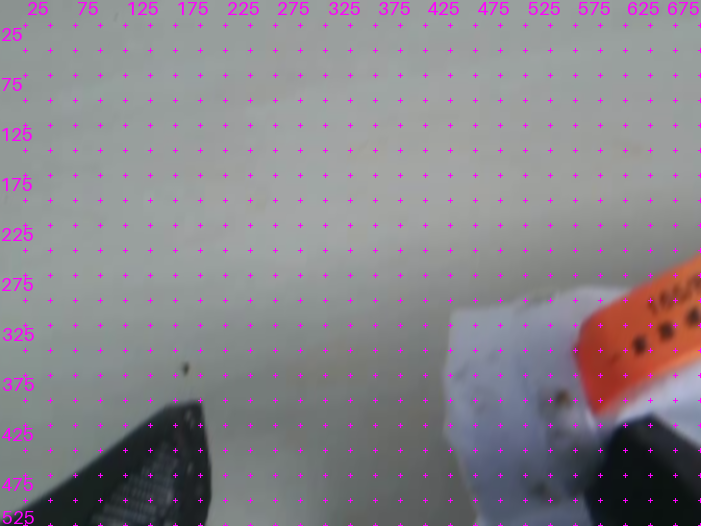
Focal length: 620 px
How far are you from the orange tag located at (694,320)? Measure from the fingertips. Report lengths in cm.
5.8
